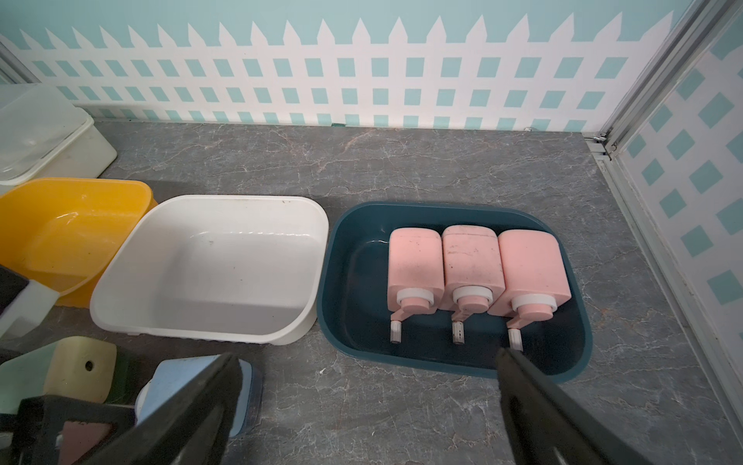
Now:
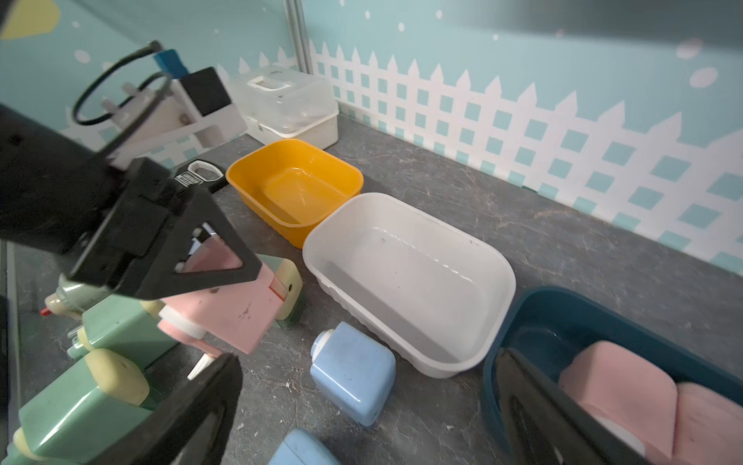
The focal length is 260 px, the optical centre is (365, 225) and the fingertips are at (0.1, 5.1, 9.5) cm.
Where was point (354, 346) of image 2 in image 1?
[180, 378]
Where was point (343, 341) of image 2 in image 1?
[165, 382]
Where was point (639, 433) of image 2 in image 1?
[423, 285]
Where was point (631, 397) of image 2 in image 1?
[414, 263]
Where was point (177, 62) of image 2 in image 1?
out of view
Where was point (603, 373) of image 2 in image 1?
[396, 256]
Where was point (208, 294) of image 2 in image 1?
out of view
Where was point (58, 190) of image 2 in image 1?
out of view
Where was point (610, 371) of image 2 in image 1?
[399, 251]
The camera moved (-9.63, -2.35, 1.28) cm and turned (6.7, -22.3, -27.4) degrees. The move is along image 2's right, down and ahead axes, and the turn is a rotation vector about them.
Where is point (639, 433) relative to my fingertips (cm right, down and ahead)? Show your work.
In image 1: (423, 285)
Lens distortion: small
Corrected for the turn = (423, 285) rotated by (-6.7, 22.3, 27.4) degrees = (494, 381)
Parallax in x = 494 - 639 = -145 px
Pixels from centre = 494 - 365 = 129 px
Depth = (focal length × move right - pixels from centre × move ahead) / parallax = (260 × (-9.63) - 129 × 1.28) / (-145) = (-2503.8 - 165.12) / (-145) = -2668.92 / (-145) = 18.4 cm
Right of the camera ≈ 19.4 cm
Down from the camera ≈ 13.8 cm
From the fingertips = (right, down, depth) - fingertips = (19.4, 13.8, 18.4) - (0.1, 5.1, 9.5) = (19.3, 8.7, 8.9) cm
Between the fingers? no
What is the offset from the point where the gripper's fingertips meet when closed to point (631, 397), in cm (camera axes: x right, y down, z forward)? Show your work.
In image 1: (414, 263)
Lens distortion: small
Corrected for the turn = (414, 263) rotated by (-6.7, 22.3, 27.4) degrees = (495, 351)
Parallax in x = 495 - 631 = -136 px
Pixels from centre = 495 - 365 = 130 px
Depth = (focal length × move right - pixels from centre × move ahead) / parallax = (260 × (-9.63) - 130 × 1.28) / (-136) = (-2503.8 - 166.4) / (-136) = -2670.2 / (-136) = 19.6 cm
Right of the camera ≈ 20.1 cm
Down from the camera ≈ 12.2 cm
From the fingertips = (right, down, depth) - fingertips = (20.1, 12.2, 19.6) - (0.1, 5.1, 9.5) = (20.0, 7.1, 10.1) cm
Between the fingers? no
